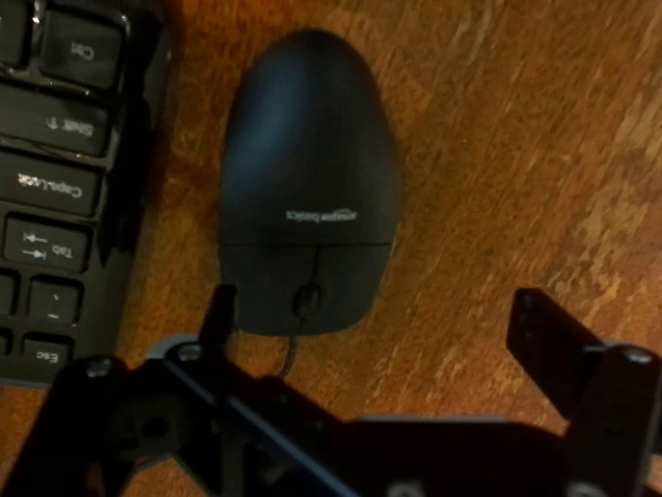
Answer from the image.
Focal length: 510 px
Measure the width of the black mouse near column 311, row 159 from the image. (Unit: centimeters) 5.9 cm
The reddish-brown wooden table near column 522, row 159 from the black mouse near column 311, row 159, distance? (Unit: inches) 3.8 in
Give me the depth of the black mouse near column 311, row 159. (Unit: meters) 0.149 m
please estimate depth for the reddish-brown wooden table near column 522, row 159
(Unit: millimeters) 194 mm
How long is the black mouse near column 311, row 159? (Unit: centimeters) 10.5 cm
